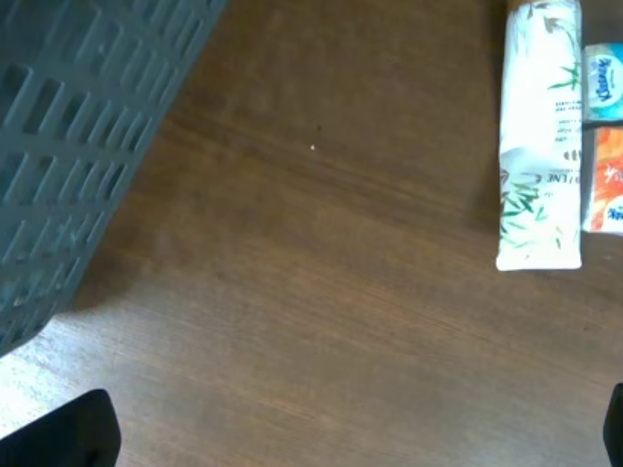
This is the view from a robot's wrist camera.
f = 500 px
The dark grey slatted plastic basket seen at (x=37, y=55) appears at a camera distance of 7.8 inches.
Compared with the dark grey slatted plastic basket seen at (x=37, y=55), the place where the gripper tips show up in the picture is lower.
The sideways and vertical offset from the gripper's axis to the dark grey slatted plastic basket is 5.2 inches left and 2.0 inches up.
